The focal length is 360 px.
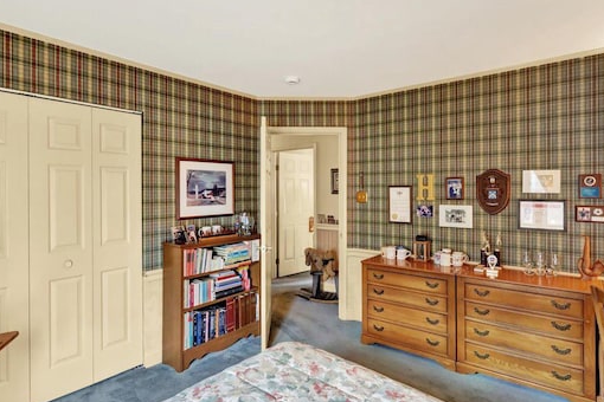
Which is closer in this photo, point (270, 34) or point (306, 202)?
point (270, 34)

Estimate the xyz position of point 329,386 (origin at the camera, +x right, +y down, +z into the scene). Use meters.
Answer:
(0.12, 0.84, 1.61)

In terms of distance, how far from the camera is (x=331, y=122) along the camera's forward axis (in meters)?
4.03

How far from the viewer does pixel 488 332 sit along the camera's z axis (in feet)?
9.00

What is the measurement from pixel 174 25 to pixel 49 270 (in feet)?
5.99

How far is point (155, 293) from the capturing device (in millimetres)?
2988

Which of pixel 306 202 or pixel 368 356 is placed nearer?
pixel 368 356

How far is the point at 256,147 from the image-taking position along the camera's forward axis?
13.0ft

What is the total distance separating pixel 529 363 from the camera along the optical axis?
259 cm

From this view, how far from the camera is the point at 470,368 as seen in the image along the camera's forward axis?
282cm

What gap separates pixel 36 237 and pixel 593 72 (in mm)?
4137

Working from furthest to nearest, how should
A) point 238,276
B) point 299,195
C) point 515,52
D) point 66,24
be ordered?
point 299,195, point 238,276, point 515,52, point 66,24

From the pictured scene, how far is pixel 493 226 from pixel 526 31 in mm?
1544

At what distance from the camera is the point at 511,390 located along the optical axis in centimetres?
263

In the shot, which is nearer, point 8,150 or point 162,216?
point 8,150

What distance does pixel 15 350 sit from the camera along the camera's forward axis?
2.21 meters

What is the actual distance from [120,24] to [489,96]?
116 inches

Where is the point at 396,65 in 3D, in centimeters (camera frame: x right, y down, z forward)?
(78, -112, 301)

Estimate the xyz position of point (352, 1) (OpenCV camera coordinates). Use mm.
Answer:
(273, -1094, 1987)

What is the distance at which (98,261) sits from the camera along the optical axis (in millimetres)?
2630

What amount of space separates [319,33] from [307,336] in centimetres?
274

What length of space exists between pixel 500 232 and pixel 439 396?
1.45 m

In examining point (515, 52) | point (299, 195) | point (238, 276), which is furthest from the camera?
point (299, 195)
